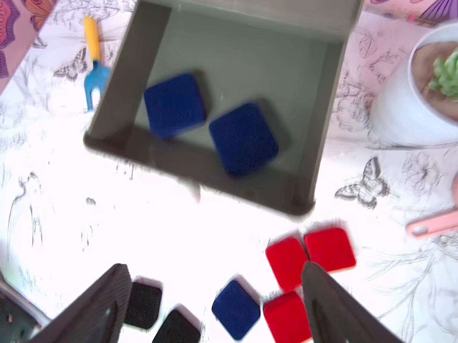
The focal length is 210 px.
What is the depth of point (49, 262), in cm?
37.1
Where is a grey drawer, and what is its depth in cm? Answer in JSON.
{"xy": [124, 69], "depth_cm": 20.6}
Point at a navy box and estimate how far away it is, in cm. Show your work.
Location: (236, 309)
Edge pixels: (221, 323), (250, 296)
Span in the image = √((250 − 221)² + (323 − 296)²) = 40 px
True span ≈ 5.5 cm
Distance = focal length × true span / span in the image = 210 × 5.5 / 40 = 28.9 cm
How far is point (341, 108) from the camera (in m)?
0.35
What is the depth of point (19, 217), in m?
0.40
